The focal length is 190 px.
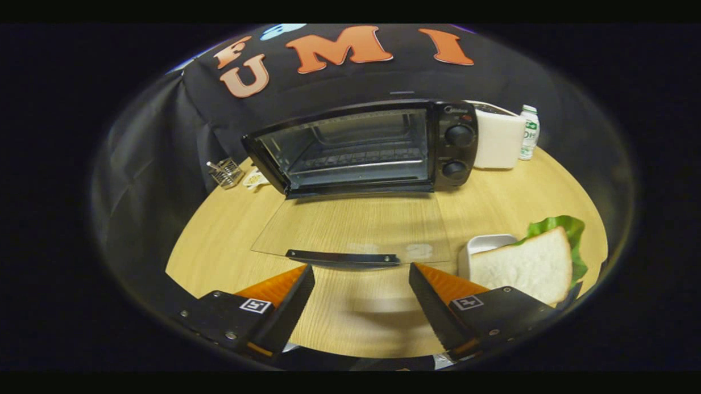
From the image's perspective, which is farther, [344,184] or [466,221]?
[344,184]

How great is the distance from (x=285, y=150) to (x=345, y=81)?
0.399 m

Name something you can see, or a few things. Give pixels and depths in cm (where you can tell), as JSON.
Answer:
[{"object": "black toaster oven", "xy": [367, 147]}, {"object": "round wooden table", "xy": [356, 322], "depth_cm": 18.8}, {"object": "white box", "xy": [498, 141], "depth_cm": 25.3}, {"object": "small white dish", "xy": [483, 246], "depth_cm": 19.8}, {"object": "small wire basket", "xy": [225, 172]}, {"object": "small bottle", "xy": [528, 131]}]

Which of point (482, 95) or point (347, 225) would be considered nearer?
point (347, 225)

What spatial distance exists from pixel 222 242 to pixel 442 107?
546 mm

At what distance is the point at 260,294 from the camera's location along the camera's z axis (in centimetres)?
9.0

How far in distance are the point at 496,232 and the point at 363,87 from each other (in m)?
0.606

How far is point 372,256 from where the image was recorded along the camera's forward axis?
239 mm

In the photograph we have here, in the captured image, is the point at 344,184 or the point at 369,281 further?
the point at 344,184

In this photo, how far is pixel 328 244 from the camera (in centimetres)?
29.3

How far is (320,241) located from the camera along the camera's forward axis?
0.301 metres

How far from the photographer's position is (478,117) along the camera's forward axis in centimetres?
23.3

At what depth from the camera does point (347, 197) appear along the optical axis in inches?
14.40

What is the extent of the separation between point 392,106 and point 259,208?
1.330ft

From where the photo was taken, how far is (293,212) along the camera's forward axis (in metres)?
0.381

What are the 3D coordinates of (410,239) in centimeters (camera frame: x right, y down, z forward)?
(8.7, 7.2, 25.7)

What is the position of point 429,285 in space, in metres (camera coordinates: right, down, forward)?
(0.050, 0.064, 0.098)

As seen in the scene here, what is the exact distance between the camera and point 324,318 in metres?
0.203
